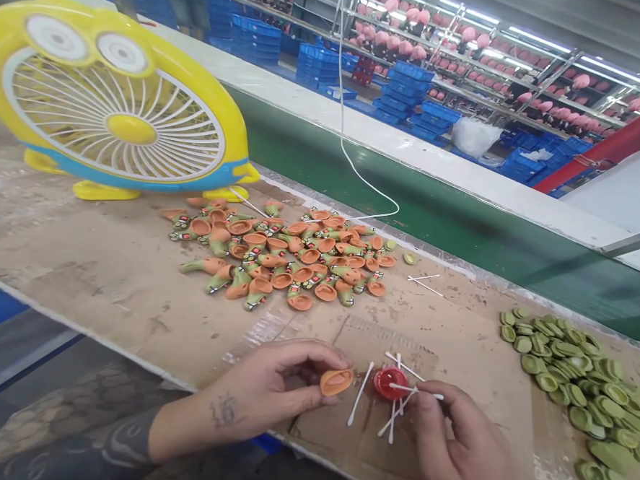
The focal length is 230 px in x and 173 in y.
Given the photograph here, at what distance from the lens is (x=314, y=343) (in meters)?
0.23

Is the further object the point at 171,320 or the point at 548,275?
the point at 548,275

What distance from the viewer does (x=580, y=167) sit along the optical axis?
3.901ft

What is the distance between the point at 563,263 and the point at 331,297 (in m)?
0.72

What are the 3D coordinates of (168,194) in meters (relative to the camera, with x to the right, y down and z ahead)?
(-0.259, -0.106, 0.445)

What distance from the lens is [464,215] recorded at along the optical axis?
1.955 feet

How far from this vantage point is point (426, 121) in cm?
273.3

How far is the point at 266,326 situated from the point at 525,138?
653.7 centimetres

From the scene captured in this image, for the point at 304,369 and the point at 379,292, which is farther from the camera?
the point at 379,292

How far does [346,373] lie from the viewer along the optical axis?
22.3 cm

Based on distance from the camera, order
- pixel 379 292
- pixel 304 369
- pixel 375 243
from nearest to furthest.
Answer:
pixel 304 369
pixel 379 292
pixel 375 243

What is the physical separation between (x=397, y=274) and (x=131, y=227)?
0.43m

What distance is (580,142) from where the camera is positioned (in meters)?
2.33

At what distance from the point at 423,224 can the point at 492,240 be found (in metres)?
0.22

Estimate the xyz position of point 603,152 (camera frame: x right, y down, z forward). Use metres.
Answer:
(1.752, -0.717, 1.089)

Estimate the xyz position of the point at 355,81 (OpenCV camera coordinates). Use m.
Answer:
(0.665, -3.815, 3.910)

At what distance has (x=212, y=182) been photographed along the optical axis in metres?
0.40

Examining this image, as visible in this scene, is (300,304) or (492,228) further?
(492,228)

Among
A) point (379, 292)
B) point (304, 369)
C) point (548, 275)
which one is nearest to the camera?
point (304, 369)

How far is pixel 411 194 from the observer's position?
24.21 inches

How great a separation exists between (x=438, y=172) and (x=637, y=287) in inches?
32.12

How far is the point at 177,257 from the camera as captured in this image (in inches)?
14.55

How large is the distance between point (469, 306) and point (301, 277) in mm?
312
